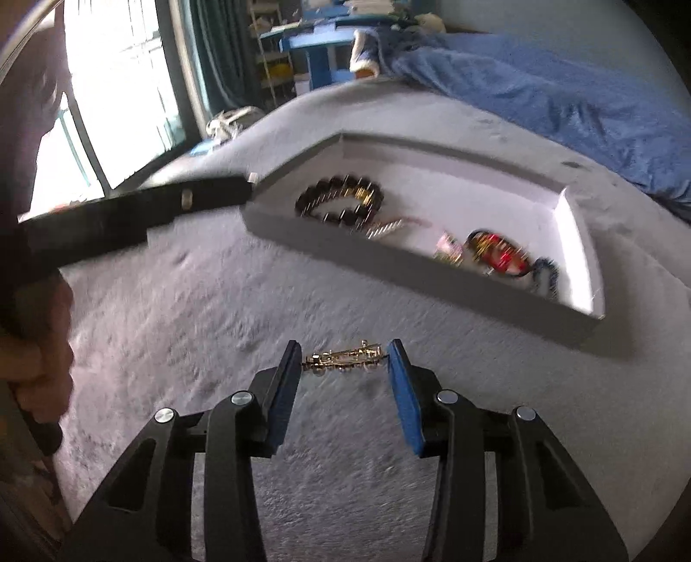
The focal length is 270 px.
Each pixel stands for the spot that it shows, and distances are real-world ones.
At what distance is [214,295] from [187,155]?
1859 millimetres

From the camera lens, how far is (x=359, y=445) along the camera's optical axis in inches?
4.54

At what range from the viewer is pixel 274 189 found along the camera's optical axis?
241mm

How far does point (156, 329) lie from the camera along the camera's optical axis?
170 millimetres

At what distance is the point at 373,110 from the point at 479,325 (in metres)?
0.528

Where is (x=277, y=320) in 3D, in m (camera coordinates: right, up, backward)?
(-0.042, -0.024, -0.170)

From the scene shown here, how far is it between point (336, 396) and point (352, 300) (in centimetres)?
6.6

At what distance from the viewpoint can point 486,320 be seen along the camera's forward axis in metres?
0.155

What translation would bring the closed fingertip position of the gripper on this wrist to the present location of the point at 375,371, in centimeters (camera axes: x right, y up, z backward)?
(1.7, -1.2, -1.3)

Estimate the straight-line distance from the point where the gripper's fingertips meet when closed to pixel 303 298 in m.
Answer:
0.064

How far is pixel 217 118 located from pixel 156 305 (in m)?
1.694

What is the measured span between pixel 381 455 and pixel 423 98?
820 mm

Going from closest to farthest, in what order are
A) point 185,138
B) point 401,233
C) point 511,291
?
1. point 511,291
2. point 401,233
3. point 185,138

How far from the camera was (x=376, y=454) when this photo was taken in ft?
0.366

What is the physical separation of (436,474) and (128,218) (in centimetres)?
16.0

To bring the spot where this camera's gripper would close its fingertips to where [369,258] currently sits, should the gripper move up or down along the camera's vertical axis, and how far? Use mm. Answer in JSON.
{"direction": "up", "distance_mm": 53}

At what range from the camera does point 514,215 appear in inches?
8.78

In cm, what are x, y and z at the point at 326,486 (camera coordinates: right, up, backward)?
(-0.8, -9.8, -10.2)

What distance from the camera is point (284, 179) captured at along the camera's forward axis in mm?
250

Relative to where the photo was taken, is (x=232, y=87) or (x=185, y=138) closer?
(x=232, y=87)

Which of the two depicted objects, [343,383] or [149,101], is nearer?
[343,383]

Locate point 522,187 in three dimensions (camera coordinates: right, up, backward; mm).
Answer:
(203, 108, -235)

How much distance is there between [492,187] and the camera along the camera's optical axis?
25.6 centimetres

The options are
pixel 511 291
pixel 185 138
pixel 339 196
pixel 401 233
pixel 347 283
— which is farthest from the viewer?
pixel 185 138

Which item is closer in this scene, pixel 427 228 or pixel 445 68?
pixel 427 228

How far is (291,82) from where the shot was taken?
1.610m

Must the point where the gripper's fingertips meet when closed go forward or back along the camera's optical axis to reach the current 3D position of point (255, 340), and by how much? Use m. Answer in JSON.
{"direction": "forward", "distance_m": 0.032}
